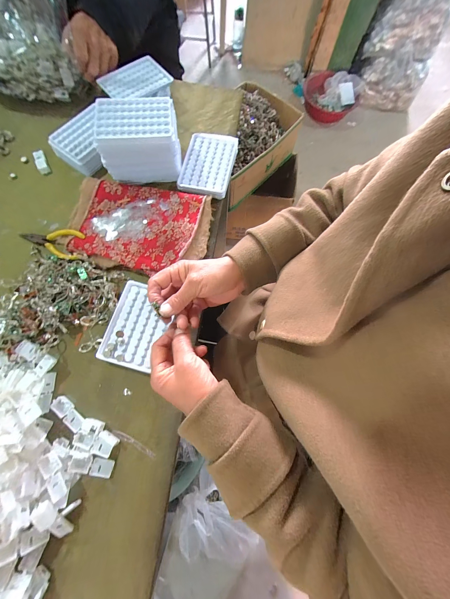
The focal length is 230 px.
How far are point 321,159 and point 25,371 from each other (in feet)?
5.755

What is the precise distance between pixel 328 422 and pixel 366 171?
27.8 centimetres

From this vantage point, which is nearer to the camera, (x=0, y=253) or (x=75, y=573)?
(x=75, y=573)

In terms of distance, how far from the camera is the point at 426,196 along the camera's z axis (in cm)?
12.2

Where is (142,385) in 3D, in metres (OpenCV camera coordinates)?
(-0.126, 0.132, 0.347)

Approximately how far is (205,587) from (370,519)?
3.831 ft

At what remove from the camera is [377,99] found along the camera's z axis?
1.370 metres

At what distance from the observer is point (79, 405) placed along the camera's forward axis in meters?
0.335

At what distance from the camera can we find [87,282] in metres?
0.366

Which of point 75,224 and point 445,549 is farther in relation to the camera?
point 75,224

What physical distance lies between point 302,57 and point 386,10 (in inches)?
18.65

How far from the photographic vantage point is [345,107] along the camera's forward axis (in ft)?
4.489

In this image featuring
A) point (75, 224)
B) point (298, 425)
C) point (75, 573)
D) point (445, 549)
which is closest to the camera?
point (445, 549)

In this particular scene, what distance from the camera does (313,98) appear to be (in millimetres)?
1342

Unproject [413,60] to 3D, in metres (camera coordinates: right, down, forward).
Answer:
(0.983, -1.245, 1.185)

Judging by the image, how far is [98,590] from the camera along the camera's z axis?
0.275m

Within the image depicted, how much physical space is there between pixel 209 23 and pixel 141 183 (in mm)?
1805

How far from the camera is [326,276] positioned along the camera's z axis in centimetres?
22.9

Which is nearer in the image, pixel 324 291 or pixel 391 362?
pixel 391 362

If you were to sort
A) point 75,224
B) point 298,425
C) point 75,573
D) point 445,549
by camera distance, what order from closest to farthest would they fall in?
point 445,549 < point 298,425 < point 75,573 < point 75,224

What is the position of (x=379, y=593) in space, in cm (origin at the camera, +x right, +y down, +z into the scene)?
(10.6, 20.2, 15.6)

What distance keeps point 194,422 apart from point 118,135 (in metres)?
0.426

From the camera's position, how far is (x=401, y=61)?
119.7 cm
